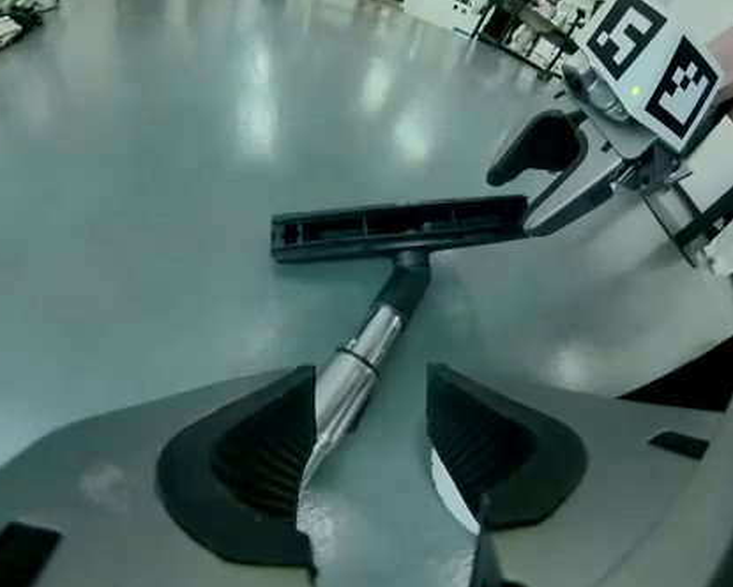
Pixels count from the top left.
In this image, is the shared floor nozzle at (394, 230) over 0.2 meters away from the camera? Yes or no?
yes

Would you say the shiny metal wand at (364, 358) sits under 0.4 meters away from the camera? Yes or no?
yes

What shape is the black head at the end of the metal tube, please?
It is a long, narrow rectangular bar.

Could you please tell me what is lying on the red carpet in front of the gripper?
The floor is actually a smooth, shiny grey-green surface rather than red carpet, and a vacuum floor head on a metal tube is in front of the gripper.

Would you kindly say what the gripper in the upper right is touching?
One end of the black vacuum head

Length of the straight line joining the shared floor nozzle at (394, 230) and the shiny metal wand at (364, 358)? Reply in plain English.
About 0.123 meters apart.

